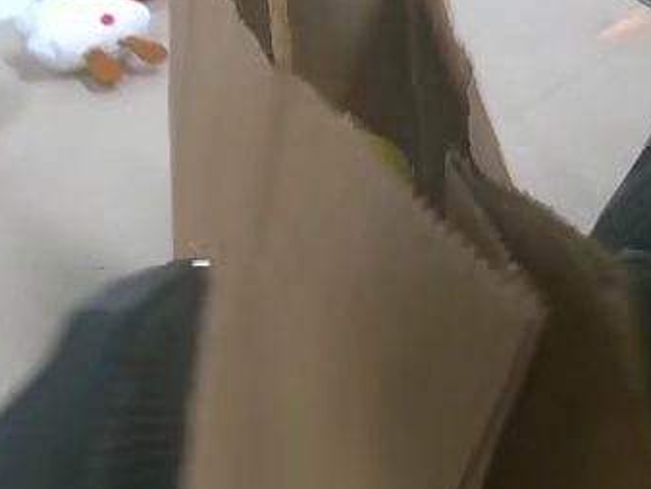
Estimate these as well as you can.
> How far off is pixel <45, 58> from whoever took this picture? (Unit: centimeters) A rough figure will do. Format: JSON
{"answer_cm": 49}
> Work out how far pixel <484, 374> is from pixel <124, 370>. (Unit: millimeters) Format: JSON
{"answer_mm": 35}
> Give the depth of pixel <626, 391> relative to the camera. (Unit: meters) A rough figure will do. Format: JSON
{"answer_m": 0.08}
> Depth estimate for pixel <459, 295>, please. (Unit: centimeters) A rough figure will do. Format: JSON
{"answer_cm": 8}
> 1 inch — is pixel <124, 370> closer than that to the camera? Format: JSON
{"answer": false}
